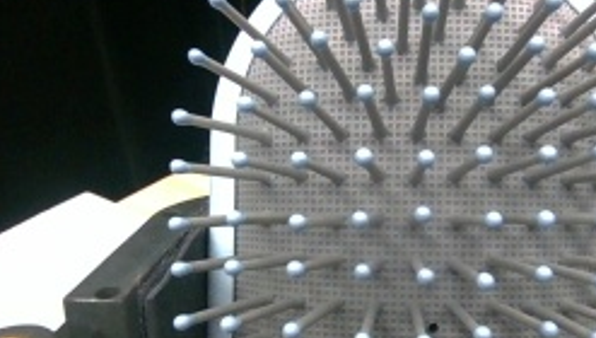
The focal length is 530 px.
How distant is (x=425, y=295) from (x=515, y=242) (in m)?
0.017

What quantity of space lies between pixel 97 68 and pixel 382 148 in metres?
1.256

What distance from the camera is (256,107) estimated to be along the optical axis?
9.1 centimetres

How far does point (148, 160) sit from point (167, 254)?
4.568 ft

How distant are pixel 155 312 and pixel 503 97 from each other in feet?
0.206

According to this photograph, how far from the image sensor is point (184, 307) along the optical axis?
84 millimetres

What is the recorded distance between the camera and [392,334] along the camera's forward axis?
0.086 m

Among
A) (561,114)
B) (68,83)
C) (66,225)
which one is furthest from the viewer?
(68,83)

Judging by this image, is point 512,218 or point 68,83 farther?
point 68,83

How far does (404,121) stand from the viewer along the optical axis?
0.283 ft

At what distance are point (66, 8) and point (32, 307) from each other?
952 mm

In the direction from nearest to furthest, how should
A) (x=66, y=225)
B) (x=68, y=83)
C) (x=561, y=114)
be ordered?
(x=561, y=114)
(x=66, y=225)
(x=68, y=83)

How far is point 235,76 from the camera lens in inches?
3.64

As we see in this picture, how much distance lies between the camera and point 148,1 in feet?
4.304

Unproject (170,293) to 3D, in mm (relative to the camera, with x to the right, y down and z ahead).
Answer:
(-19, 19, 80)

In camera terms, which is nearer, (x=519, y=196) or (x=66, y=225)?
(x=519, y=196)

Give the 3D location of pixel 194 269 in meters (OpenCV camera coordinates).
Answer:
(-0.016, 0.016, 0.084)

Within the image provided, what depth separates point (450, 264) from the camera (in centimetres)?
8.3

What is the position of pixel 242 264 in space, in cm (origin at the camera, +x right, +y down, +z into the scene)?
(-0.9, 1.6, 8.6)

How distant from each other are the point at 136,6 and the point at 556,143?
1323mm

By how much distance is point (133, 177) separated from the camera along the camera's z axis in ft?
4.590

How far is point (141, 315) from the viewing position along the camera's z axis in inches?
2.94
